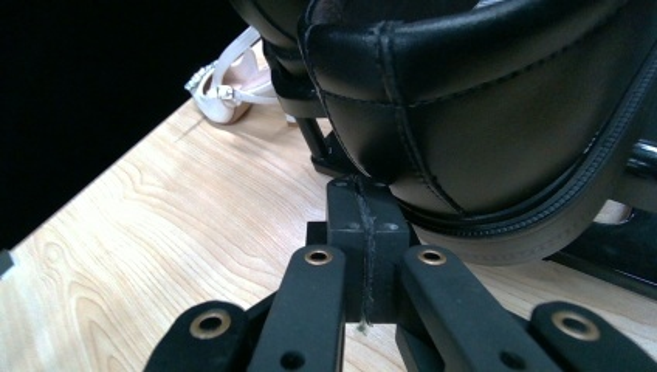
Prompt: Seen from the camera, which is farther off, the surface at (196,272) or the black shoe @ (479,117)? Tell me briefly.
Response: The surface at (196,272).

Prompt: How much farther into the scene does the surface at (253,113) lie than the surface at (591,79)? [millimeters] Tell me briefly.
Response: Approximately 355 millimeters.

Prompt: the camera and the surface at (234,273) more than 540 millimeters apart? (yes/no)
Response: no

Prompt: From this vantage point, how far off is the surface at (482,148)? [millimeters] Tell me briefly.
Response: Its depth is about 76 millimeters.

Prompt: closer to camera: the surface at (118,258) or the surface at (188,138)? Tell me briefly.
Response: It's the surface at (118,258).

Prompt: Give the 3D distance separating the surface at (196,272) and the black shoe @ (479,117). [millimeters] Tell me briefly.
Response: Just about 280 millimeters.

